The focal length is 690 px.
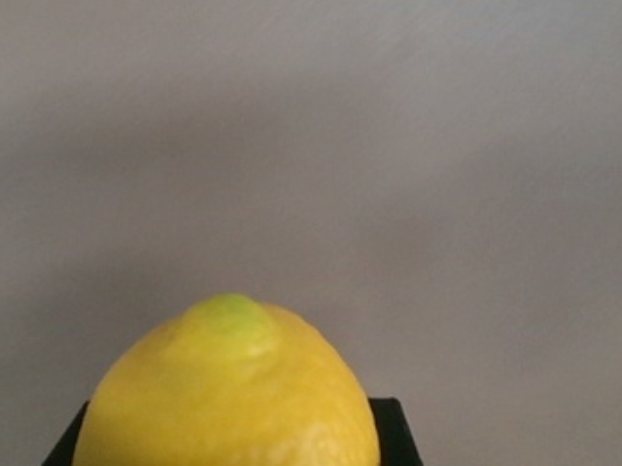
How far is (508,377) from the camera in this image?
10.38 inches

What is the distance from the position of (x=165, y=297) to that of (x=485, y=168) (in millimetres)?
122

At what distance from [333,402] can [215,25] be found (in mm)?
148

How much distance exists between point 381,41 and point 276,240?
7.8 cm

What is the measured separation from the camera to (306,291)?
0.826 feet

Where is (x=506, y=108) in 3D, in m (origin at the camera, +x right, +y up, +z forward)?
(0.067, 0.043, 0.237)

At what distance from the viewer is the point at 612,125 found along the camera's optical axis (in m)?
0.24

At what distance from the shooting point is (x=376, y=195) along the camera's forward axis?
0.24 meters

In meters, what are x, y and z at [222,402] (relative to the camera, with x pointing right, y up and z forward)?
(-0.014, -0.027, 0.114)

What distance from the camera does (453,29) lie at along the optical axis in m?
0.23

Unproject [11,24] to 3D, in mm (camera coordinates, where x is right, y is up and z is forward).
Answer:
(-101, 70, 224)

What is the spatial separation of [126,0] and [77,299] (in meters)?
0.11

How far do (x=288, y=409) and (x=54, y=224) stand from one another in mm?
157

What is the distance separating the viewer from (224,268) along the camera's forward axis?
249 millimetres

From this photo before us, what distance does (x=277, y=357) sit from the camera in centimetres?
12.5

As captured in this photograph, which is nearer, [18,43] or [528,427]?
[18,43]

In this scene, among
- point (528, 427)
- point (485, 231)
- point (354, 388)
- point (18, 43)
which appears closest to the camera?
point (354, 388)

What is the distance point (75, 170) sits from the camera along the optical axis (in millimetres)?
238

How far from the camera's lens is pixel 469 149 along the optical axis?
0.24 m

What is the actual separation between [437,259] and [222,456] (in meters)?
0.15

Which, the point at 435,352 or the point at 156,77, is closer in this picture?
the point at 156,77

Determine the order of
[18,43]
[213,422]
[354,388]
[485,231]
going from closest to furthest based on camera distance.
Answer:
[213,422] < [354,388] < [18,43] < [485,231]

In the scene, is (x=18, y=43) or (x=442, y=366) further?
(x=442, y=366)
